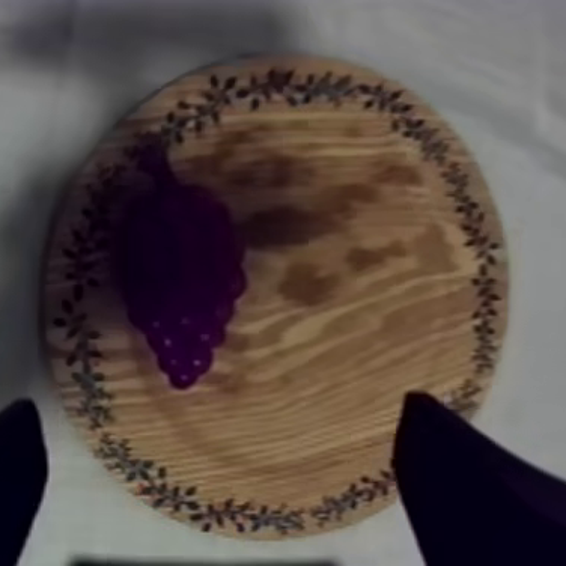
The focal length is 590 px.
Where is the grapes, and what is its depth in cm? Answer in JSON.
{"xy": [176, 286], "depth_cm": 28.6}
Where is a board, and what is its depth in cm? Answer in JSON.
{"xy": [369, 316], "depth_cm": 36.2}
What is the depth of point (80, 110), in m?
0.302
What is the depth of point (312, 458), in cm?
36.1
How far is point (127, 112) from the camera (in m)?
0.308
